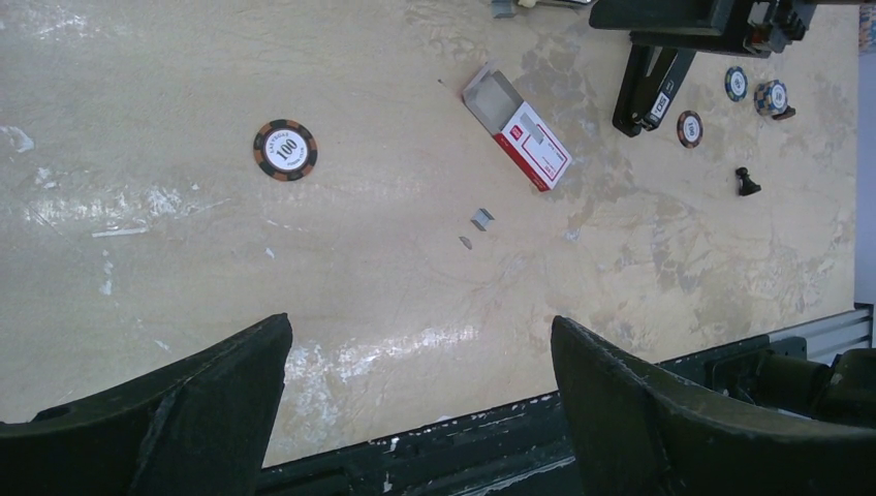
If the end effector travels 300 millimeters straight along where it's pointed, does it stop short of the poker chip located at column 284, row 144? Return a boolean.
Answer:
False
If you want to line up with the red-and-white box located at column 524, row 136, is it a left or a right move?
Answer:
right
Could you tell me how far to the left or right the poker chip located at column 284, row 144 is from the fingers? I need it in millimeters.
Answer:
left by 96
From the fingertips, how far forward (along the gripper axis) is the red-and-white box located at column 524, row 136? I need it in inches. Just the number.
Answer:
9.0
